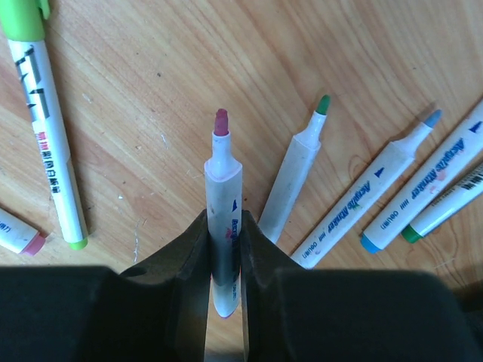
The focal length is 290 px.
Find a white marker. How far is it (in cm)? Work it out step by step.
Position in the image: (395, 158)
Endpoints: (359, 178), (379, 196)
Apparent span = sqrt((379 - 359)^2 + (196 - 178)^2) = 27 px
Physical span ≈ 1.2 cm
Distance from the camera = focal length * physical span / apparent span = 290 * 1.2 / 27 = 12.9 cm
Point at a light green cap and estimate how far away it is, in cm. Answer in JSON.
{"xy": [20, 15], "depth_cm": 8.9}
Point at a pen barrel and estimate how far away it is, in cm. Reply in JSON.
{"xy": [31, 56], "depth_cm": 9.5}
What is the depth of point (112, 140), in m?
0.125
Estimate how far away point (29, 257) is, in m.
0.164
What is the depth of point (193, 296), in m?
0.090
